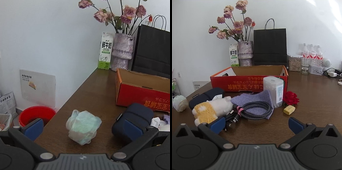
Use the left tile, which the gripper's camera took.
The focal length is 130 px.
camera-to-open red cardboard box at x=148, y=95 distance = 33.8 cm
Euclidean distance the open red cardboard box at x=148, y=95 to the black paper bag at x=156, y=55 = 45.5 cm
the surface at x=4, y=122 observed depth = 85.3 cm
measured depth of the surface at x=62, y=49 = 94.3 cm
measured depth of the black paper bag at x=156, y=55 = 65.9 cm
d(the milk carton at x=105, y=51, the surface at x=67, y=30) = 34.9 cm
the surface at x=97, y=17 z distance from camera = 58.2 cm
